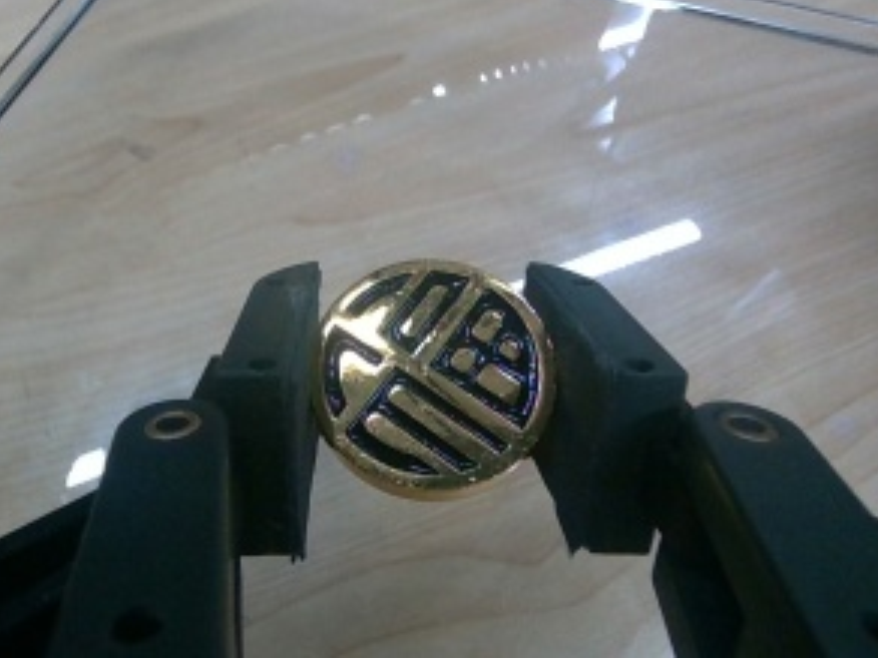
### will need to grip the round gold-and-black knob at pixel (431, 380), how wide is it
Use cm. Answer in JSON.
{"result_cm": 3.3}

### Say the depth of the round gold-and-black knob at pixel (431, 380). Use cm. Answer in JSON.
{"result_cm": 9.3}

